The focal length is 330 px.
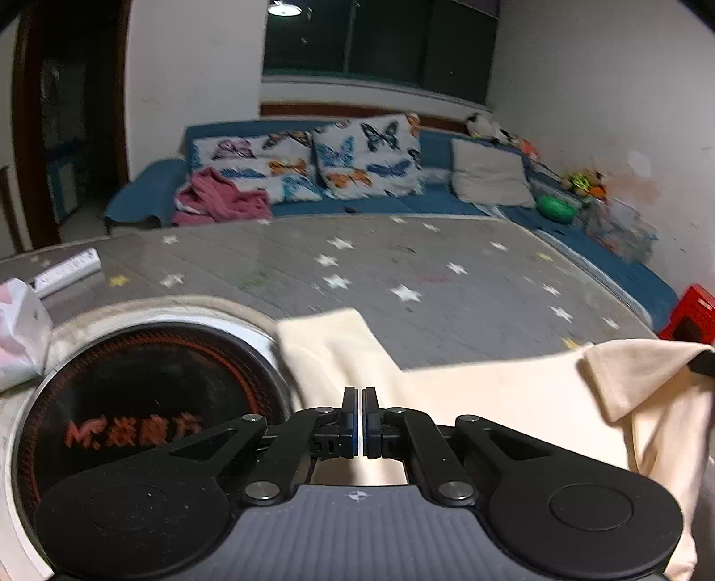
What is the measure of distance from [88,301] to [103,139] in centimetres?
337.6

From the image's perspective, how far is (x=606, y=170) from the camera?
1.580 m

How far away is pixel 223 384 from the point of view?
215 mm

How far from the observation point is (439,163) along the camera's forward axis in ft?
6.038

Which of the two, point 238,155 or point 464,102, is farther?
point 464,102

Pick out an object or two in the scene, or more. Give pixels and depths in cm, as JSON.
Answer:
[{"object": "cooktop", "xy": [134, 402], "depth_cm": 18.7}, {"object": "cream cloth", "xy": [469, 402], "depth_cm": 21.2}]

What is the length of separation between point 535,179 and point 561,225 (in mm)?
545

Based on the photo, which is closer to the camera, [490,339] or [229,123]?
[490,339]

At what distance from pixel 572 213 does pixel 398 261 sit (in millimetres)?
1908

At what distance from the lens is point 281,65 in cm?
185.6

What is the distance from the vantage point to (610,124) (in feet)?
4.701

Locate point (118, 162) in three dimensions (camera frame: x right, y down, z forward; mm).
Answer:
(-1339, -849, 1337)

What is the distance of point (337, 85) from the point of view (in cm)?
187.8

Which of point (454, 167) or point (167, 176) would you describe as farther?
point (454, 167)

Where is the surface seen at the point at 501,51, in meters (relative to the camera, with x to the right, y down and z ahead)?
(1.271, -2.363, 2.068)

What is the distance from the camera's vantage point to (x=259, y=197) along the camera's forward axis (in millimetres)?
1221

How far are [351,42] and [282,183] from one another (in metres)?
1.554

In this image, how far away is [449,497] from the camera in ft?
0.189
